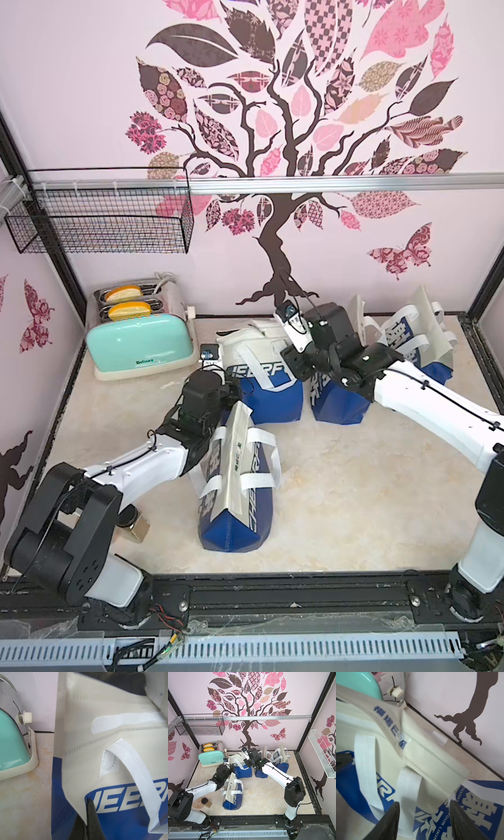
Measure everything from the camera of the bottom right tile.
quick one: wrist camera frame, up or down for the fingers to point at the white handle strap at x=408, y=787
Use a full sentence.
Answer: From the wrist cam's viewpoint, getting the tool on the white handle strap at x=408, y=787 means going up.
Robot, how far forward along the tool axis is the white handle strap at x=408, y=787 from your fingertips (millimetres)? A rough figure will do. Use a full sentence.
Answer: For the fingertips to be even with the white handle strap at x=408, y=787, the arm must advance 14 mm.
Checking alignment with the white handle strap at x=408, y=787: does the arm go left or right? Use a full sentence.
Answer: Relative to the gripper, the white handle strap at x=408, y=787 is on the left.
